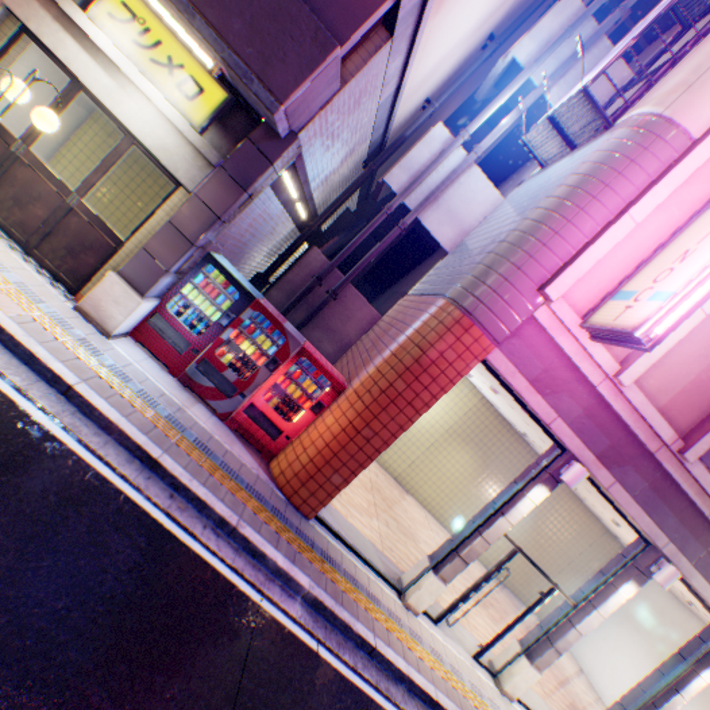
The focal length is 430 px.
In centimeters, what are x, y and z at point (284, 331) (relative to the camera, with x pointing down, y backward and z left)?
(-41, -777, 125)

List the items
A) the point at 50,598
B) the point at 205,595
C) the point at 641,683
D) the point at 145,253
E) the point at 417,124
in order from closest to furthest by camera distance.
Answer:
the point at 50,598 → the point at 205,595 → the point at 145,253 → the point at 641,683 → the point at 417,124

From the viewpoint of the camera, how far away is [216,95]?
6.67 m

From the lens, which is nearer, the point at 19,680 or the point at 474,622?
the point at 19,680

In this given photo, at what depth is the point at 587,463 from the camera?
7.74 metres

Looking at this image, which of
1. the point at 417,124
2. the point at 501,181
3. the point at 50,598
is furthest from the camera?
the point at 501,181

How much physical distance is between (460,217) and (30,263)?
9.66 metres

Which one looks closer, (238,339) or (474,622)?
(238,339)

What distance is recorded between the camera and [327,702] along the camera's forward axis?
494cm

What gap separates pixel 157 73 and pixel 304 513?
24.0 ft

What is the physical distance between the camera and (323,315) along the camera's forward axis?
39.8ft

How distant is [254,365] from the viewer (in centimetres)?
849

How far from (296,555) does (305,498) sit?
4.04 ft

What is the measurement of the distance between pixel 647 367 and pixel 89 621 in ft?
27.1

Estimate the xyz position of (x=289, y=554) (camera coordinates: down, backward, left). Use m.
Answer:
(2.96, -6.33, 0.96)

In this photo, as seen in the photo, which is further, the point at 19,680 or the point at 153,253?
the point at 153,253

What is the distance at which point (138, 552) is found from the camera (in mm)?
4549

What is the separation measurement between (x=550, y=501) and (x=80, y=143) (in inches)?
700

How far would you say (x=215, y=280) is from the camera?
780 cm

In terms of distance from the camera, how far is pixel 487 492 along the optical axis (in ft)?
51.7

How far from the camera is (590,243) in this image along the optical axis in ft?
22.7

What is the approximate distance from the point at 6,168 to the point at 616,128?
10.1 meters

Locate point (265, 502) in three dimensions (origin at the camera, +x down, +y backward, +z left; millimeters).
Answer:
(2396, -6940, 1438)
